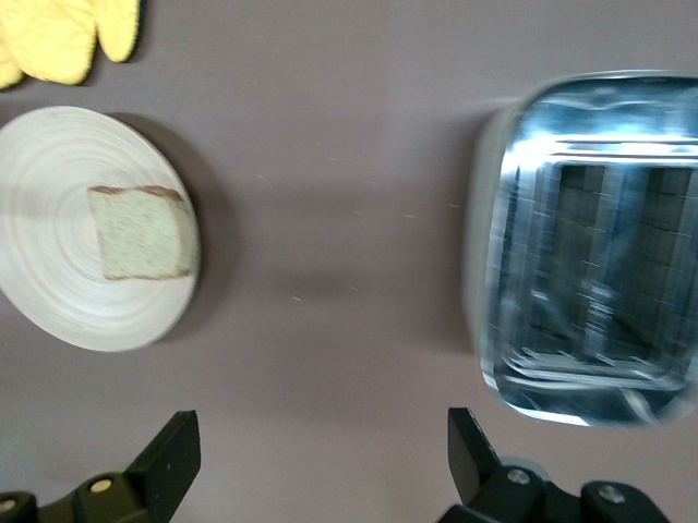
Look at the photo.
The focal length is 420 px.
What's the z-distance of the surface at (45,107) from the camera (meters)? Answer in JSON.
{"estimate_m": 0.527}

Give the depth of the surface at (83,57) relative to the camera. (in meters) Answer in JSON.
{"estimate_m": 0.489}

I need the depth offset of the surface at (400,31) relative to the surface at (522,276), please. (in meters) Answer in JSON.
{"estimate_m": 0.135}

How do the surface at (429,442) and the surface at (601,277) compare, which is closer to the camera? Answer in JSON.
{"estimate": "surface at (601,277)"}

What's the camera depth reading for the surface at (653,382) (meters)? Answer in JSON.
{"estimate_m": 0.298}

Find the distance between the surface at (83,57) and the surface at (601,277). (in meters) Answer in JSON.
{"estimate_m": 0.583}

